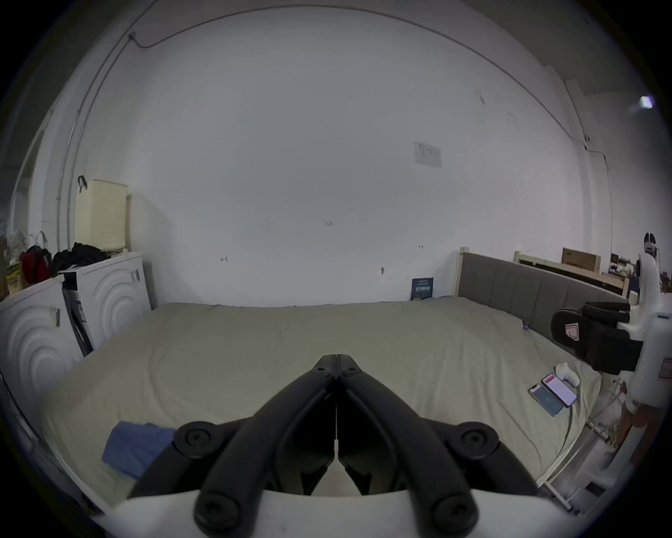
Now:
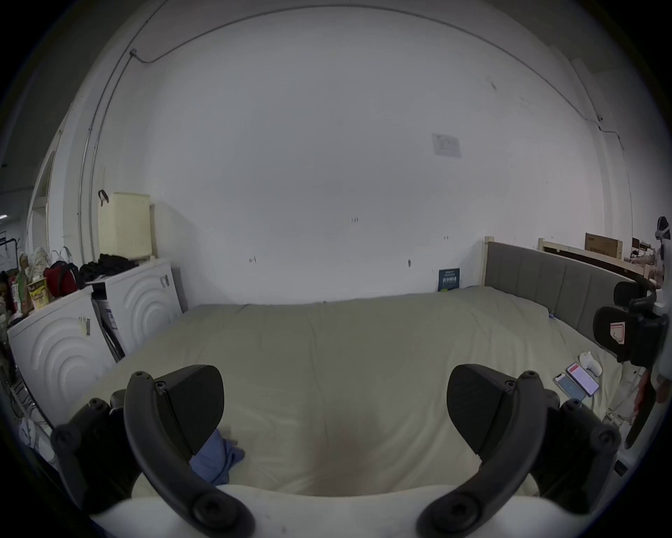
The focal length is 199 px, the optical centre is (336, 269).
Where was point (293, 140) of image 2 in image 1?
[274, 140]
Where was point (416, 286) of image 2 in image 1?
[389, 294]
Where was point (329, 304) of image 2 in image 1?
[298, 309]
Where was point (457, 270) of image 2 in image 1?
[430, 280]
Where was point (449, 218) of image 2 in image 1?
[425, 227]
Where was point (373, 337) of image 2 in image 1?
[341, 343]
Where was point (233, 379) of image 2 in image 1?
[196, 380]
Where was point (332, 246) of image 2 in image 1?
[305, 249]
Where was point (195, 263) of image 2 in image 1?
[167, 259]
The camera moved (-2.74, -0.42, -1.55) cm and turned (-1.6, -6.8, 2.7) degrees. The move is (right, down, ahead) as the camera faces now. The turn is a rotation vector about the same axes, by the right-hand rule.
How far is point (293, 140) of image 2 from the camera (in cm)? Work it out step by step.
Match in image 1: (274, 140)
Lens distortion: too large to triangulate
Depth by eye ≈ 102.4 cm
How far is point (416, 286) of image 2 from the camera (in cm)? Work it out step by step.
Match in image 1: (389, 294)
Lens distortion: small
Without the rotation = (389, 294) rotated by (1.6, 6.8, -2.7) degrees = (416, 286)
Parallax in x = 416 - 416 = 0 px, too small to triangulate
Depth by eye ≈ 124.1 cm
